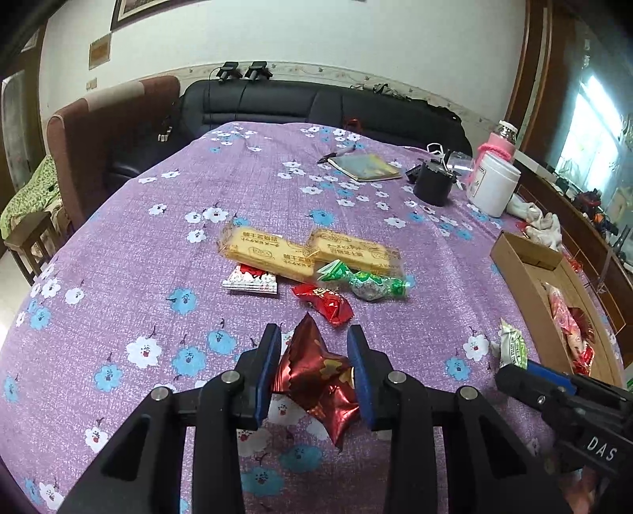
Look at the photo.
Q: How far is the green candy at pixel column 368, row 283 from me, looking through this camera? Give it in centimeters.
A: Approximately 17.4 cm
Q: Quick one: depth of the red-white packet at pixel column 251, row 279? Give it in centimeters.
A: Approximately 17.0 cm
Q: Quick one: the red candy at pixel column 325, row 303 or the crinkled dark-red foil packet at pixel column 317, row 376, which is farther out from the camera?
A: The red candy
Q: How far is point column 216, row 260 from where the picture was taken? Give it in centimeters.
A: Approximately 18.8 cm
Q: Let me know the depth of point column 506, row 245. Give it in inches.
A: Approximately 9.0 in
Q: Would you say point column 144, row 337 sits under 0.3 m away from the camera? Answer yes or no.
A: Yes
